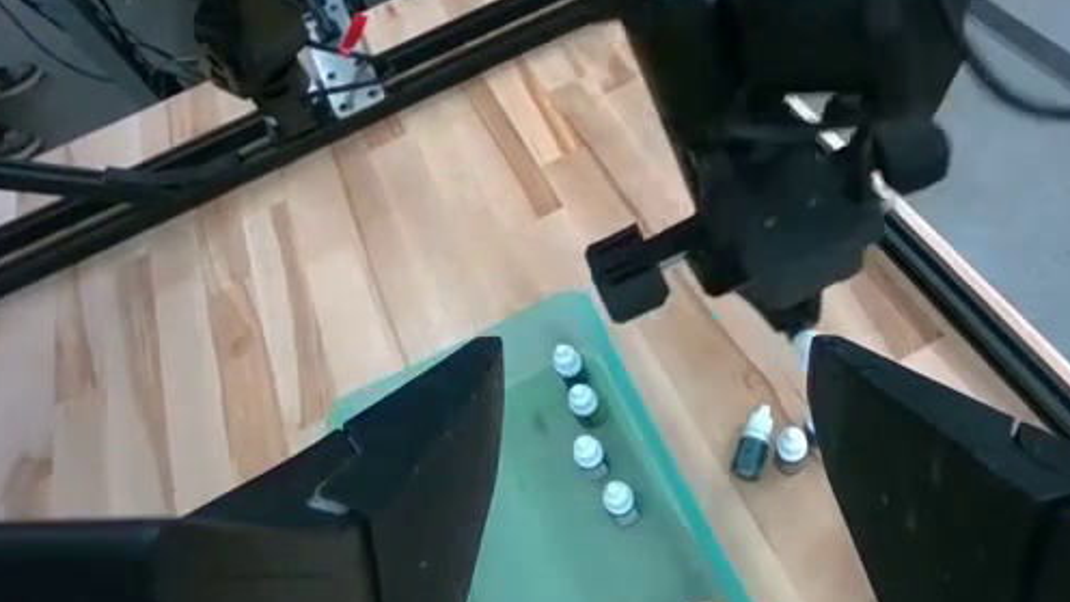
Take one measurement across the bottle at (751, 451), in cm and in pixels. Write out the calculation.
True size ~ 4.9 cm
Edges: (743, 477), (767, 405)
Apparent size = sqrt((767 - 743)**2 + (477 - 405)**2) = 76 px
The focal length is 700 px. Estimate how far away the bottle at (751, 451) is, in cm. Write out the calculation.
Distance from the camera = focal length * true size / apparent size = 700 * 4.9 / 76 = 45.1 cm
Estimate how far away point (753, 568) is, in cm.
41.1
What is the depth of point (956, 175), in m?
1.578
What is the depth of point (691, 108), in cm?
30.0
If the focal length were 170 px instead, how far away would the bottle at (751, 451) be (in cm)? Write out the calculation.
Distance from the camera = focal length * true size / apparent size = 170 * 4.9 / 76 = 11.0 cm
